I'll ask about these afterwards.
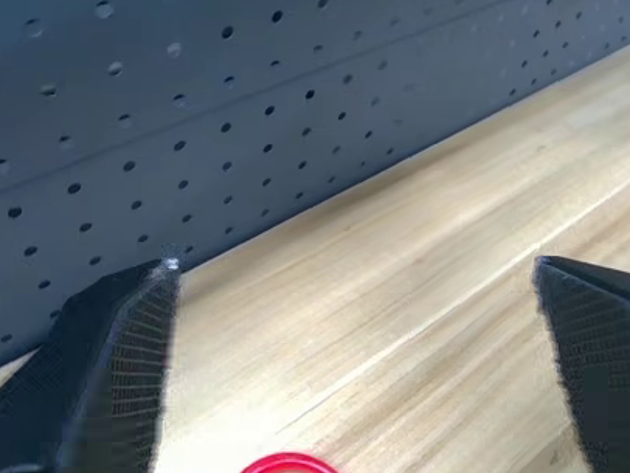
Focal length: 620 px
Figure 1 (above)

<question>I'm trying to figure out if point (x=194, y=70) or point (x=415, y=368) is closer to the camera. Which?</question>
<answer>Point (x=194, y=70)</answer>
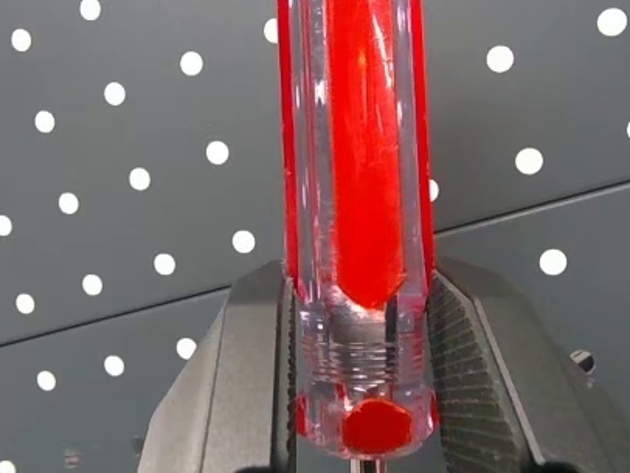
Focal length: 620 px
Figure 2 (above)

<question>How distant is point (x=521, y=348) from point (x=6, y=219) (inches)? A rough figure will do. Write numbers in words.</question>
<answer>Six inches</answer>
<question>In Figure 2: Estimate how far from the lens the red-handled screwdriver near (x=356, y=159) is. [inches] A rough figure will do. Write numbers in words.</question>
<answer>Three inches</answer>
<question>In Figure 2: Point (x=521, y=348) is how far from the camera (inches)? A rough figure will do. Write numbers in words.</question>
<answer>Three inches</answer>
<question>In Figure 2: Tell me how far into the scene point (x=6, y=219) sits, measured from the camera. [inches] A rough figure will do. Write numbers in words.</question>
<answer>Six inches</answer>
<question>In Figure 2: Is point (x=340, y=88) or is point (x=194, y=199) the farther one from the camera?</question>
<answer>Point (x=194, y=199)</answer>
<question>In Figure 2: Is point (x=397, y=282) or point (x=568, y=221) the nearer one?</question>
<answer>Point (x=397, y=282)</answer>
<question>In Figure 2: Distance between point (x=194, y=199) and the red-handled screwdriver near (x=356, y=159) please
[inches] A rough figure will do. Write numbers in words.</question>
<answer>Three inches</answer>
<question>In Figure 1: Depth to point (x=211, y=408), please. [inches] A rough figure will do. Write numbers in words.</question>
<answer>Eleven inches</answer>
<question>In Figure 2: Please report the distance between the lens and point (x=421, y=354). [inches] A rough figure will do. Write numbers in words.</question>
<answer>Four inches</answer>
